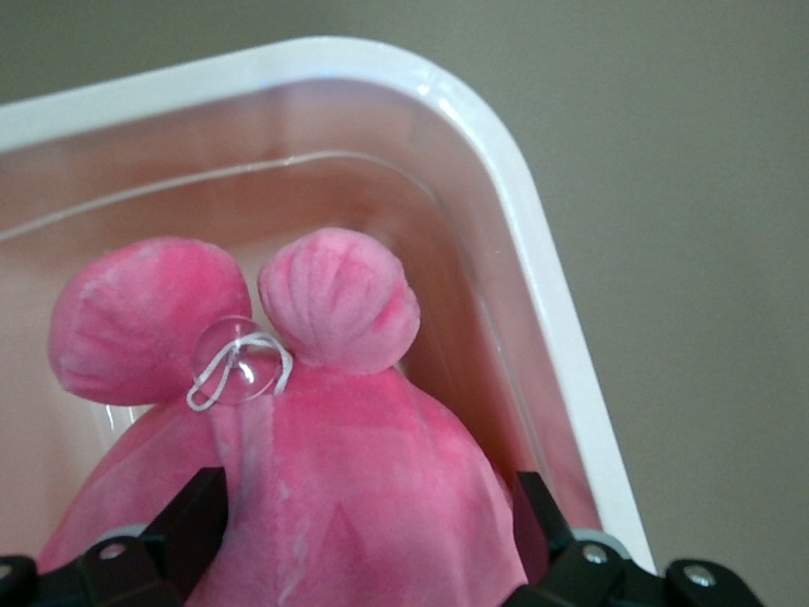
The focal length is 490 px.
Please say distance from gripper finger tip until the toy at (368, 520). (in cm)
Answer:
1.9cm
